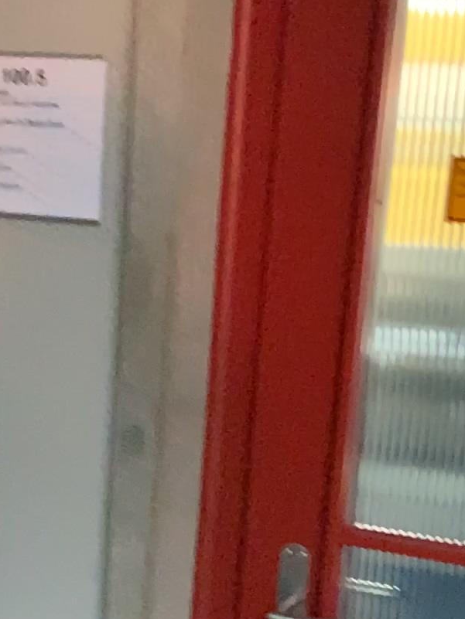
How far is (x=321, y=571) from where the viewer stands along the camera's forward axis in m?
1.66

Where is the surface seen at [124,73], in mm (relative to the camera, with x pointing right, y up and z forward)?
(-140, 302, 1613)

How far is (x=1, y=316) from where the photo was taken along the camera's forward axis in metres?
1.71

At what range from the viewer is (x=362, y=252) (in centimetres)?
159

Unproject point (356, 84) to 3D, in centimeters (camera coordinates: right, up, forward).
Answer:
(15, 28, 158)

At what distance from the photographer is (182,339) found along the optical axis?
163 centimetres

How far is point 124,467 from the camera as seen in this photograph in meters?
1.67

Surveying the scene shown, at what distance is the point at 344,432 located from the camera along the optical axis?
1627 mm

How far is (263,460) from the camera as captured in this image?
1.69 metres

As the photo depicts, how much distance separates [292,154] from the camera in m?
1.64

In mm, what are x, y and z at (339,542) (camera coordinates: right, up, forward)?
(145, -317, 1660)

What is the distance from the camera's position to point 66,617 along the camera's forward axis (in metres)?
1.74
